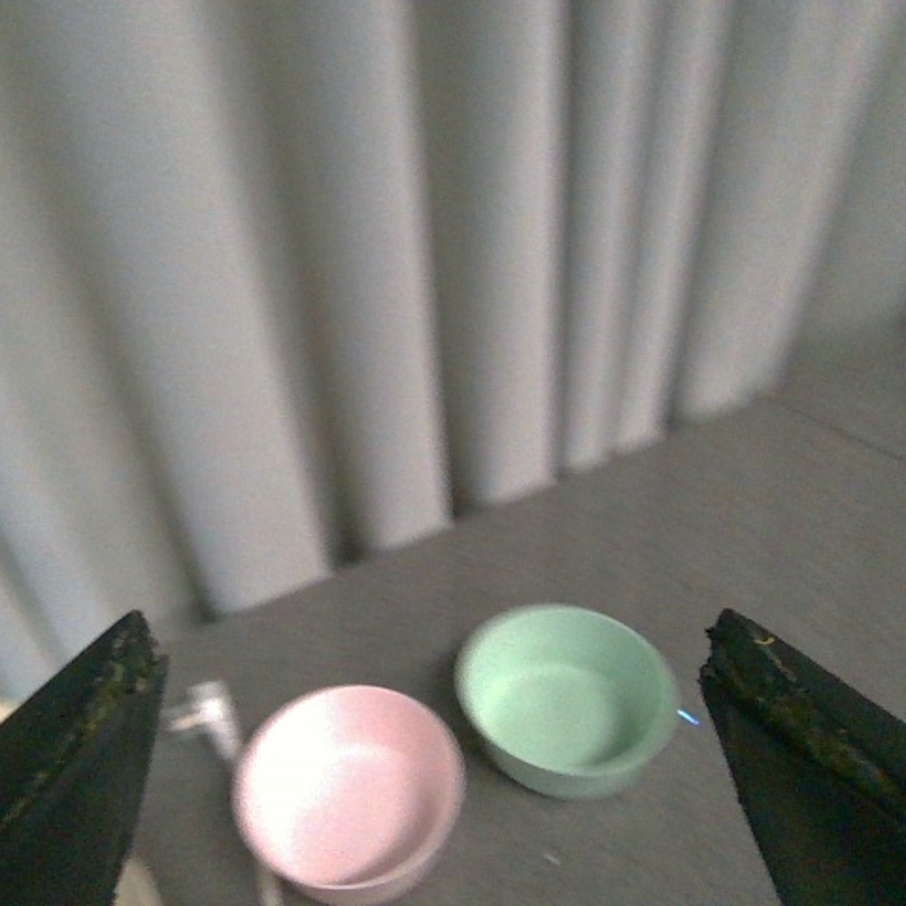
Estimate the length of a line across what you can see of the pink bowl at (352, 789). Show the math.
Physical size ≈ 12.3 cm
Opposite edges: (257, 728), (439, 850)
Size in pixels = √((439 − 257)² + (850 − 728)²) = 219 px
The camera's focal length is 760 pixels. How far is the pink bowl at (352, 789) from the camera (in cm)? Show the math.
Depth = focal length × physical size ÷ size in pixels = 760 × 12.3 ÷ 219 = 42.7 cm
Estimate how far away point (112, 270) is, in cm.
42.7
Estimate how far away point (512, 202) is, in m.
0.485
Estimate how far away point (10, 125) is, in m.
0.379
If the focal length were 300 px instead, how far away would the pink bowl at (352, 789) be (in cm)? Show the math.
Depth = focal length × physical size ÷ size in pixels = 300 × 12.3 ÷ 219 = 16.8 cm
